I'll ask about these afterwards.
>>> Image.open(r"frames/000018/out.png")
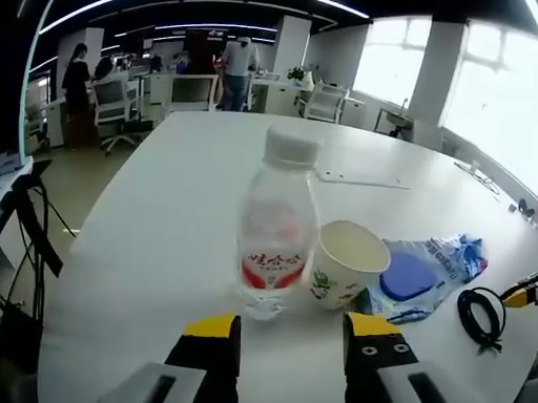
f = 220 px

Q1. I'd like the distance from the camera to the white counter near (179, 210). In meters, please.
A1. 0.32 m

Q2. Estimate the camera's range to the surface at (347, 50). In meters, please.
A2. 4.10 m

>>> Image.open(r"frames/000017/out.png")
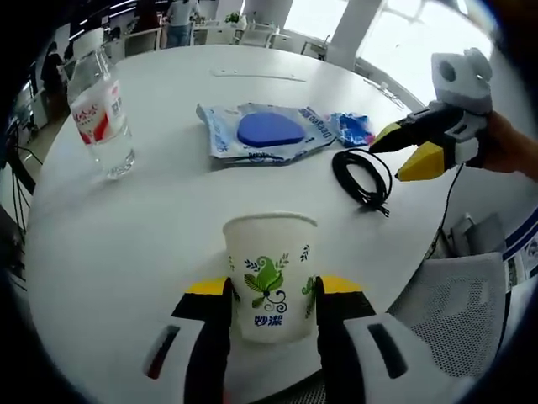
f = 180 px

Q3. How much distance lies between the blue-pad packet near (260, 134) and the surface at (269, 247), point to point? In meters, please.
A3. 0.18 m

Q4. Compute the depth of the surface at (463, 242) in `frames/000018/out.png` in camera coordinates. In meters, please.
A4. 0.32 m

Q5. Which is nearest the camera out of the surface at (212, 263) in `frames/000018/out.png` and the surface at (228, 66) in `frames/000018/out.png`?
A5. the surface at (212, 263) in `frames/000018/out.png`

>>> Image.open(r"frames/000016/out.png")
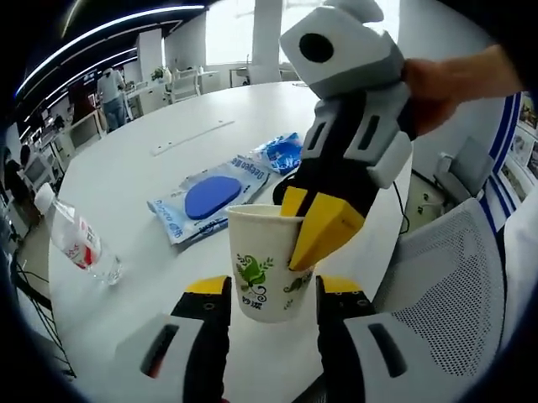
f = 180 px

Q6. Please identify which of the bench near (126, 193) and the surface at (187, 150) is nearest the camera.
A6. the bench near (126, 193)

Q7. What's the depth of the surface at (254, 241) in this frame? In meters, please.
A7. 0.10 m

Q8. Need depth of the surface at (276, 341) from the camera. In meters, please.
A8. 0.15 m

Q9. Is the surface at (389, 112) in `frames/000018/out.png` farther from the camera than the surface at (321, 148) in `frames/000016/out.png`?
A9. yes

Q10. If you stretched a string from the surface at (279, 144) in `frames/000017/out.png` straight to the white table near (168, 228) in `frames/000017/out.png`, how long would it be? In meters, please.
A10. 0.18 m

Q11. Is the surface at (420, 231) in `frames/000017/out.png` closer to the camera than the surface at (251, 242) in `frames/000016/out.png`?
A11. no

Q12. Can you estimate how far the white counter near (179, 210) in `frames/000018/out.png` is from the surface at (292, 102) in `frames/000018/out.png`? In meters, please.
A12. 3.09 m

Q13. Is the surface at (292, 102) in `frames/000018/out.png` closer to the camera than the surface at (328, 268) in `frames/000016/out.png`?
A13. no

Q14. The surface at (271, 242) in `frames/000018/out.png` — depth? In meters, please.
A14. 0.13 m

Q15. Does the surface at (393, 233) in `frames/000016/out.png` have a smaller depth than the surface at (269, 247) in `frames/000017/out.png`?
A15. no

